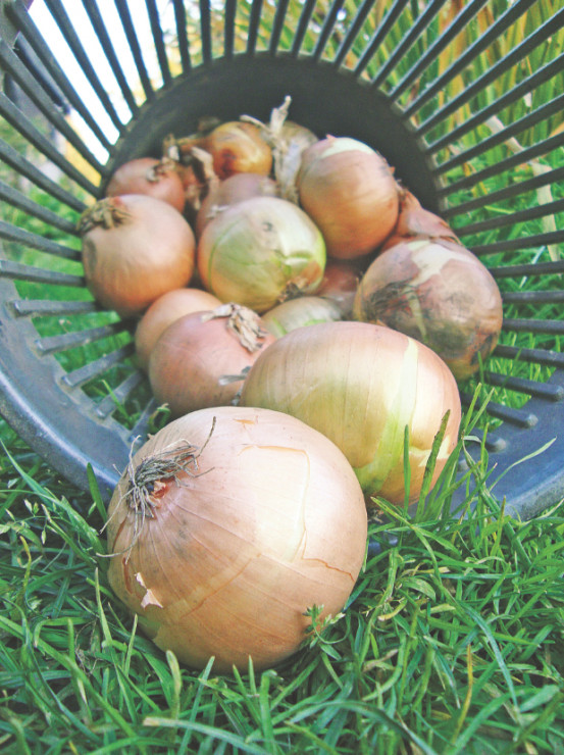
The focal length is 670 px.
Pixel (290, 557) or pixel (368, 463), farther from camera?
pixel (368, 463)

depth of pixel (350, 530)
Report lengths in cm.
roughly 23.7 centimeters

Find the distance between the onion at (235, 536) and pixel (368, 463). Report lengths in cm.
roughly 7.1 centimeters

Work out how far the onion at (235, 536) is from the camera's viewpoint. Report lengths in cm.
roughly 22.1 centimeters

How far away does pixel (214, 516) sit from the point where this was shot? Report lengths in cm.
roughly 22.3 centimeters

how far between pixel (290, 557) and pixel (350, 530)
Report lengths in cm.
roughly 2.6 centimeters

